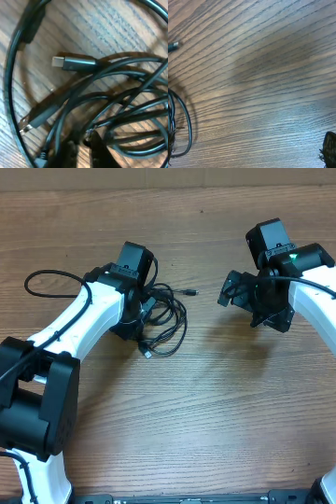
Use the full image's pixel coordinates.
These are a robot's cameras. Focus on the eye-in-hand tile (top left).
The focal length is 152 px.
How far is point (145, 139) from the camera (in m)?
0.148
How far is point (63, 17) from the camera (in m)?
0.098
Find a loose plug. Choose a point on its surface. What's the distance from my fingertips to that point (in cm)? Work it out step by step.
Where the fingertips would meet: pixel (84, 137), depth ≈ 9.5 cm
Loose plug: pixel (75, 62), depth ≈ 10.1 cm
Forward = object depth - fingertip depth = 10.1 - 9.5 = 0.6 cm
Right of the fingertips ≈ -0.6 cm
Down from the fingertips ≈ -4.8 cm
Total distance = √(forward² + right² + down²) = √(0.6² + (-0.6)² + (-4.8)²) = 4.9 cm
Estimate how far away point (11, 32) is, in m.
0.095
